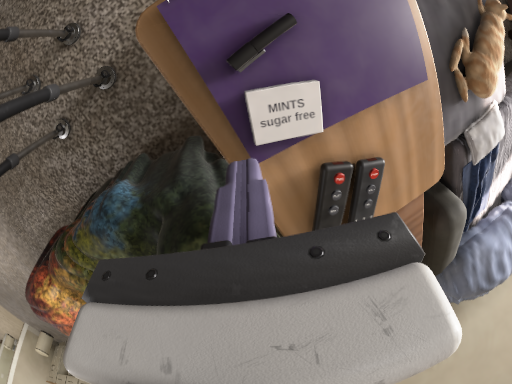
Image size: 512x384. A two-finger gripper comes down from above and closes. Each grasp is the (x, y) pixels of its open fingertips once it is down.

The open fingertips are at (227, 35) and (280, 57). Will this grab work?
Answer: Yes

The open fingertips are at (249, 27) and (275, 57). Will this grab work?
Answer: Yes

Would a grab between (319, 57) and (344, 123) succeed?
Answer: No

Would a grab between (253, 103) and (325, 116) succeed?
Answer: No

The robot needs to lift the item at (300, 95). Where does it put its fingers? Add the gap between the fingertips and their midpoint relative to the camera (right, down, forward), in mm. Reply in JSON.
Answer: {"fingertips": [[279, 74], [289, 144]], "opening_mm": 83, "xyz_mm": [32, -89, 236]}

